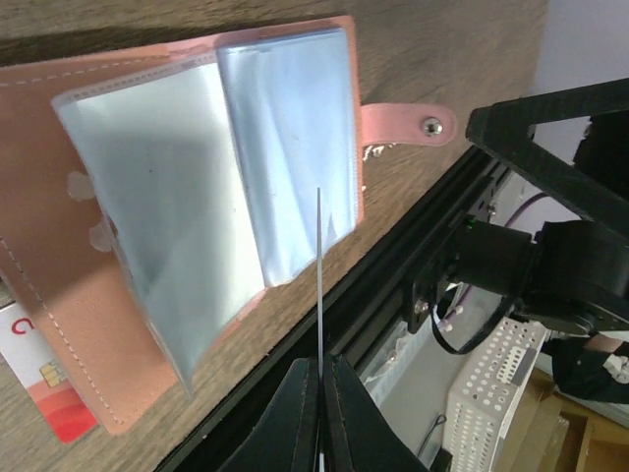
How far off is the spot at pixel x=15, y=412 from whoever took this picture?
10.8 centimetres.

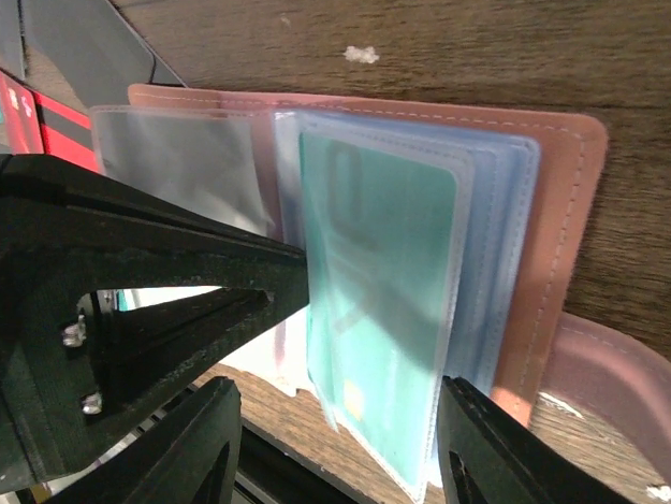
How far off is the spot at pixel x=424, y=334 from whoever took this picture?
10.3 centimetres.

